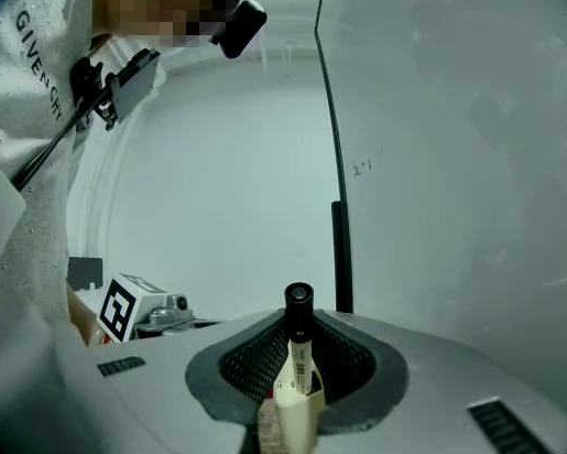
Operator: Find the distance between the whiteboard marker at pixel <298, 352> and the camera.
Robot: Roughly 0.10 m.
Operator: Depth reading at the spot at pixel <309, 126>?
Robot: Looks like 1.51 m.
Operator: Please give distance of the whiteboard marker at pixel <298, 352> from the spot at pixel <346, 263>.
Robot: My estimate is 0.16 m.
